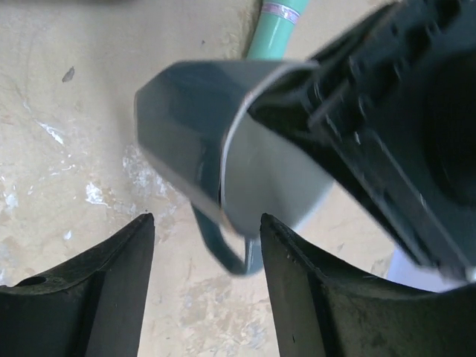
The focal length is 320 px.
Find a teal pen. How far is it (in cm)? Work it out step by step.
Pixel: (281, 16)
Edge pixels: (257, 23), (291, 33)
Size in the image = sqrt((291 - 257)**2 + (33 - 23)**2) = 35 px
True size ~ 3.3 cm
Depth = focal length * true size / size in the image = 320 * 3.3 / 35 = 30.2 cm
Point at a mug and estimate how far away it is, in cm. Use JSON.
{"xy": [244, 174], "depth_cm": 17.8}
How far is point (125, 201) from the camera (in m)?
0.331
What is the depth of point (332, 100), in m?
0.102
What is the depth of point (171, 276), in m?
0.399
